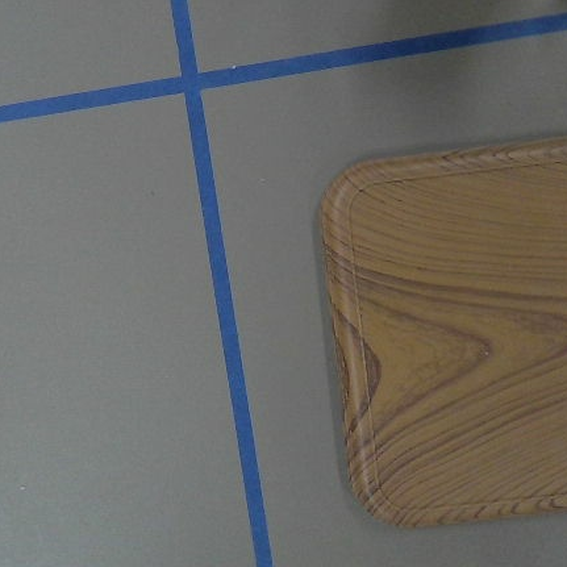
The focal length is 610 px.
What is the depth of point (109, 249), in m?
0.374
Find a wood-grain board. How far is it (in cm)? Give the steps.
Position in the image: (475, 261)
Edges: (470, 150), (510, 514)
Size in pixels = √((510 - 470)² + (514 - 150)²) = 366 px
Physical size ≈ 21.4 cm
Depth = focal length · physical size / size in pixels = 610 · 21.4 / 366 = 35.7 cm
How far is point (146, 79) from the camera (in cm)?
36.8
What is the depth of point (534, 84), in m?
0.358
